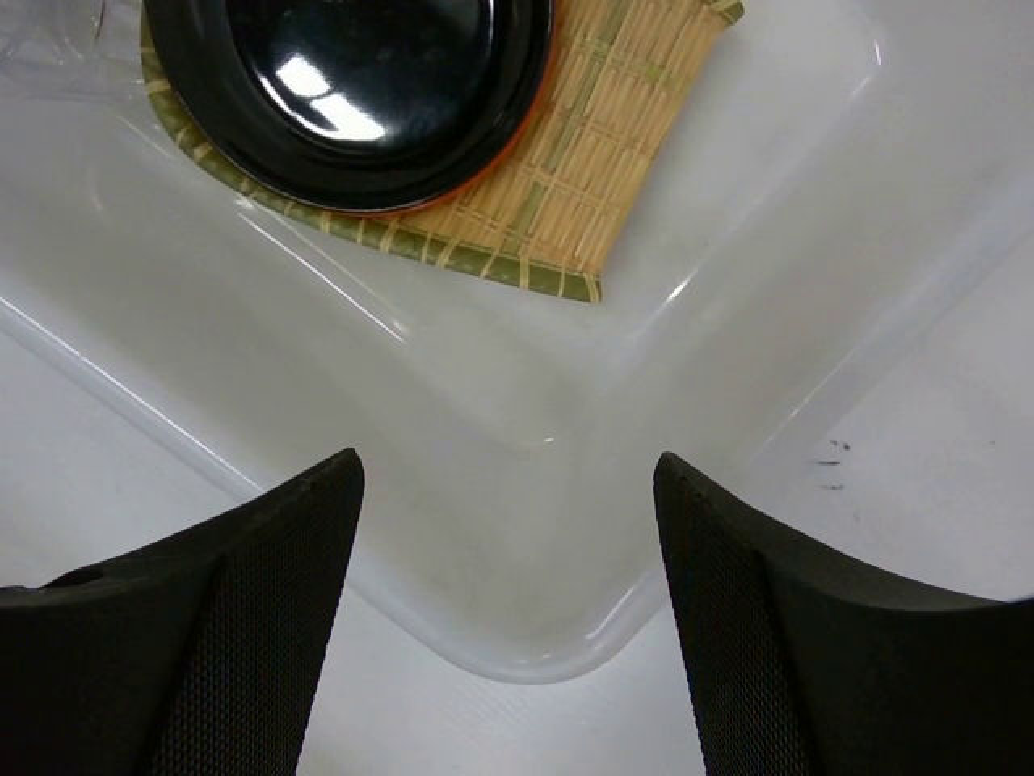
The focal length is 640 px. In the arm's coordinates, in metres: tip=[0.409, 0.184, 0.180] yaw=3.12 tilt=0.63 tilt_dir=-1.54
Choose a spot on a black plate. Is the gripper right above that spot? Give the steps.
Black plate: pixel (361, 105)
Spot straight below the gripper: (533, 344)
Offset right in the image ≈ -0.065 m
Offset up in the image ≈ 0.101 m
Image right, in the arm's axes = (cos(yaw), sin(yaw)) = (cos(3.12), sin(3.12)) = (-1.000, 0.022)
Image up, in the arm's axes = (-sin(yaw), cos(yaw)) = (-0.022, -1.000)
Move = offset right × image right + offset up × image up = -0.065 × (-1.000, 0.022) + 0.101 × (-0.022, -1.000) = (0.063, -0.102) m
Goal = tip + move = (0.409, 0.184) + (0.063, -0.102) = (0.472, 0.082) m
Length of the move = √(0.063² + (-0.102)²) = 0.120 m
Lined up (within 0.02 m)? 0.120 ≥ 0.02, so no
